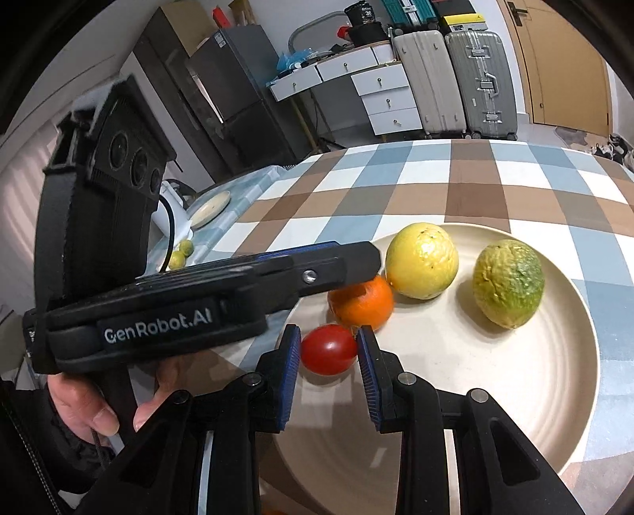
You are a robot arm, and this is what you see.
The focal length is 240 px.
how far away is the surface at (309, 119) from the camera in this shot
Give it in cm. 187.4
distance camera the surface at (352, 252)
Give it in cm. 11.1
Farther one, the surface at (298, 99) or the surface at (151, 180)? surface at (298, 99)
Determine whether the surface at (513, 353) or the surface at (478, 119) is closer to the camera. surface at (513, 353)
